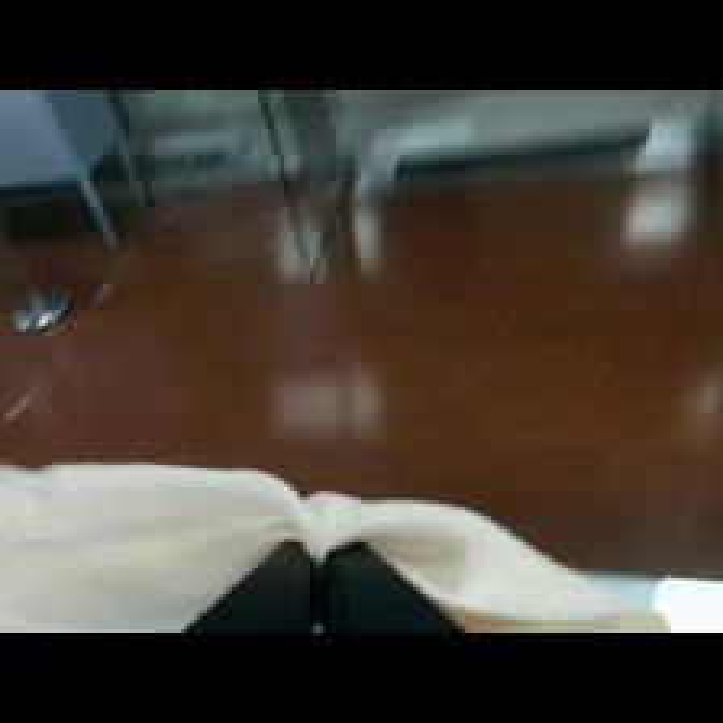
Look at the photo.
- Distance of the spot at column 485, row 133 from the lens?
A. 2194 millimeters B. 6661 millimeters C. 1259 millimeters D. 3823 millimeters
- C.
